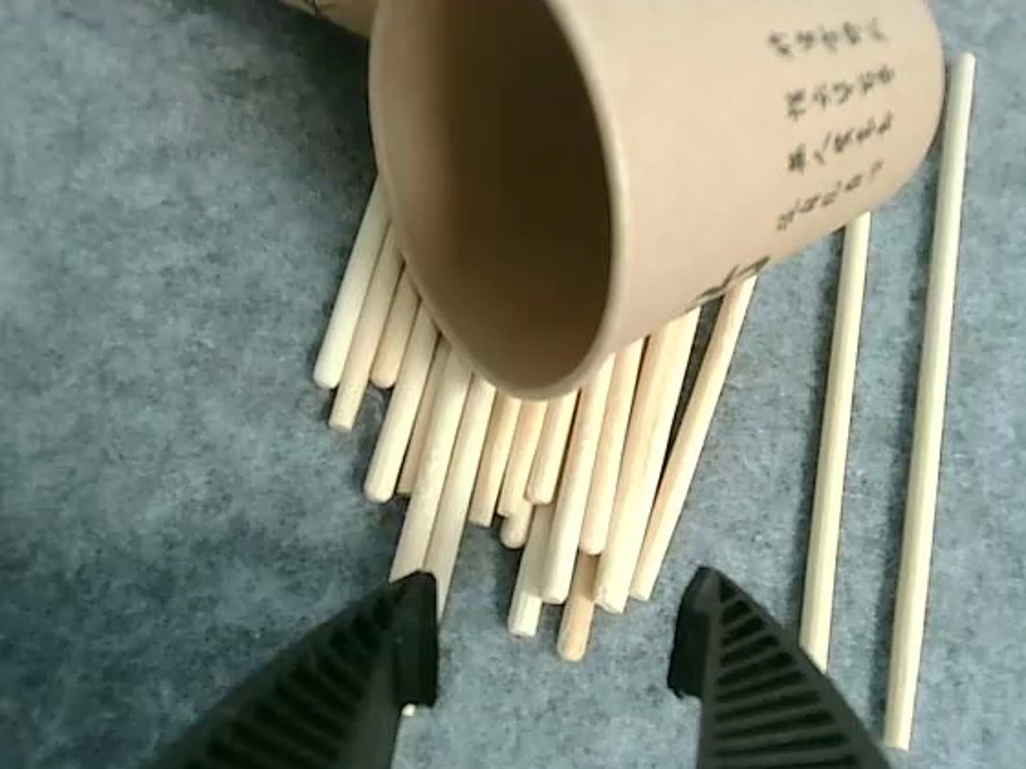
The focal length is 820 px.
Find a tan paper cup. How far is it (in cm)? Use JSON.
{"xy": [581, 202], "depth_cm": 18.2}
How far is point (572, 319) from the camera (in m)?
0.157
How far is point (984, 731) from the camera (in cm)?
18.2
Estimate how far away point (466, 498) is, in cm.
16.3
